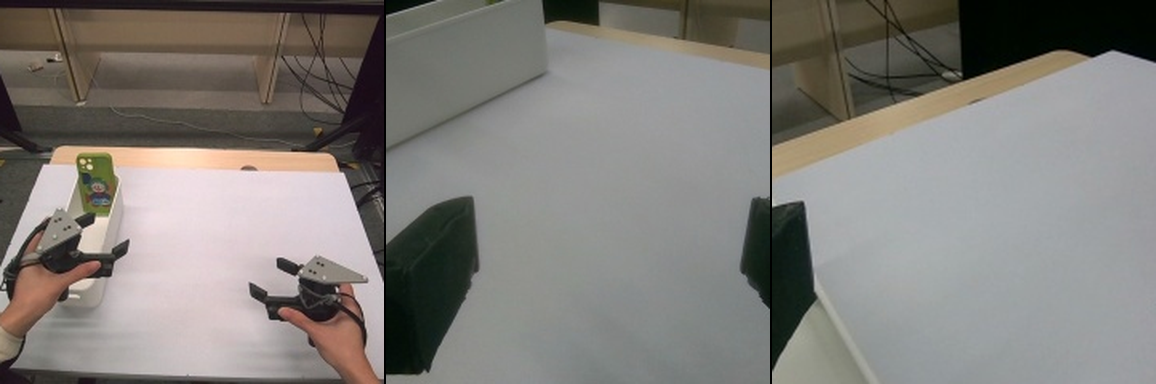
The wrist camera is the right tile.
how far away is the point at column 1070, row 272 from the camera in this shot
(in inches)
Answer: 11.6 inches
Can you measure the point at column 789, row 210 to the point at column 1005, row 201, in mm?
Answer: 281 millimeters
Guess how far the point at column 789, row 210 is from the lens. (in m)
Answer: 0.088 meters
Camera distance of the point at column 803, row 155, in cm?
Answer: 45.5 centimeters
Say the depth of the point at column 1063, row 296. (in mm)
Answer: 277 millimeters
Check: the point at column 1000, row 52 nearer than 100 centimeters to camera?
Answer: No
